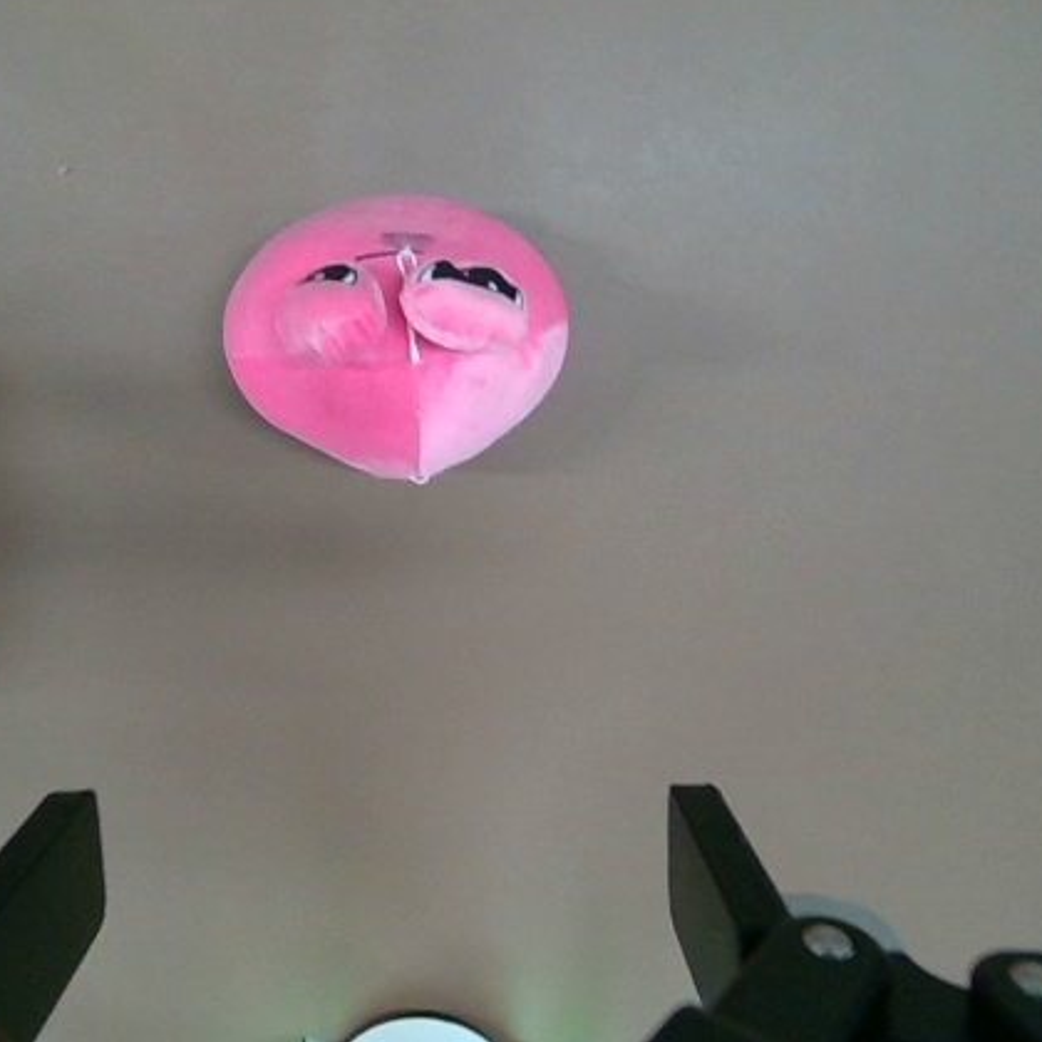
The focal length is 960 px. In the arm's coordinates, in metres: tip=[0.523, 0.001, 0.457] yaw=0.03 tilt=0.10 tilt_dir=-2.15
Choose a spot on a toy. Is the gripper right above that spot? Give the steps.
Toy: pixel (398, 323)
Where the gripper would land: (457, 445)
Error right in the image ≈ -0.025 m
Error up in the image ≈ 0.063 m
Image right, in the arm's axes = (cos(yaw), sin(yaw)) = (cos(0.03), sin(0.03)) = (1.000, 0.030)
Image up, in the arm's axes = (-sin(yaw), cos(yaw)) = (-0.030, 1.000)
Move = error right · image right + error up · image up = -0.025 · (1.000, 0.030) + 0.063 · (-0.030, 1.000) = (-0.027, 0.062) m
New position = tip + move = (0.523, 0.001) + (-0.027, 0.062) = (0.496, 0.063) m
Length of the move = √((-0.027)² + 0.062²) = 0.068 m
Lined up (within 0.02 m)? 0.068 ≥ 0.02, so no
